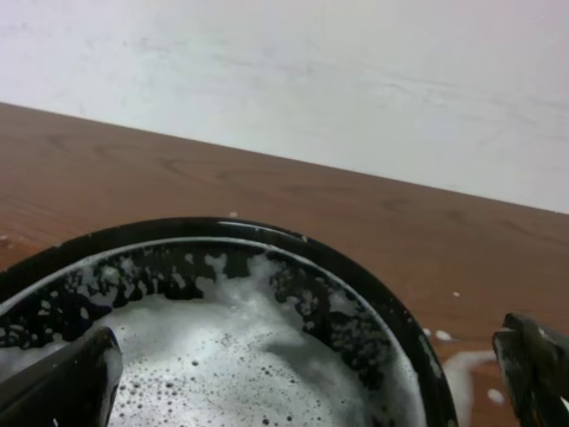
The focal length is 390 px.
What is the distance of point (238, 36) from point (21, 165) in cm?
34.4

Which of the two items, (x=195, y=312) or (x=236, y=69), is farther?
(x=236, y=69)

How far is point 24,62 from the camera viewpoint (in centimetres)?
66.1

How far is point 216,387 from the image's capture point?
0.870ft

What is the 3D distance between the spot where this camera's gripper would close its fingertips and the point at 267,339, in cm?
22.0

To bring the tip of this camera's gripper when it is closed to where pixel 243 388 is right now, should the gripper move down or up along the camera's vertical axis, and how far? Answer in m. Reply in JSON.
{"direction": "down", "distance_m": 0.086}

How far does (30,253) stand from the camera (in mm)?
372

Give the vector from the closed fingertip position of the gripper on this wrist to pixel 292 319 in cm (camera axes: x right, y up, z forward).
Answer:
(0.4, -5.4, 22.6)

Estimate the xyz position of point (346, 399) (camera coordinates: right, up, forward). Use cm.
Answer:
(4.4, -13.0, 26.7)

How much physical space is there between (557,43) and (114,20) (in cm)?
62.1

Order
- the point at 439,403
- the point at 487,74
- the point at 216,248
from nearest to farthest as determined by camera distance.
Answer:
the point at 439,403
the point at 216,248
the point at 487,74

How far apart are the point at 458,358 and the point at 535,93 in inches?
15.61

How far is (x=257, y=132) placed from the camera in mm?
620

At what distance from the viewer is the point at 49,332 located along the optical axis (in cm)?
29.0

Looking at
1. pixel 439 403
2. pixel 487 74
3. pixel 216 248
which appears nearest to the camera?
pixel 439 403

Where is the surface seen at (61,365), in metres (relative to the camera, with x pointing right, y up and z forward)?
(-0.044, -0.030, 0.076)

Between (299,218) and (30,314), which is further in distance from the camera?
(299,218)

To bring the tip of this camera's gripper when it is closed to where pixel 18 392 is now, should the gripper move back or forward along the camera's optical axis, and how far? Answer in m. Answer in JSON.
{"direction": "back", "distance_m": 0.028}

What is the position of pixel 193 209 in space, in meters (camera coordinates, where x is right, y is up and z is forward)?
(-0.109, 0.005, 0.469)

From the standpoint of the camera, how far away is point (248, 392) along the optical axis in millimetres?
264

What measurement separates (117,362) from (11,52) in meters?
0.767

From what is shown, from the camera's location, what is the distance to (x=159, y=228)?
38.0 cm

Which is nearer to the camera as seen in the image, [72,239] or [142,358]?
[142,358]

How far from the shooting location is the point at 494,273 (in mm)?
422

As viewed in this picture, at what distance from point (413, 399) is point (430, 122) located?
41.6 cm

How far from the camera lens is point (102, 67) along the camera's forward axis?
62.7 cm

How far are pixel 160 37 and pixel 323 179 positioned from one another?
0.324 m
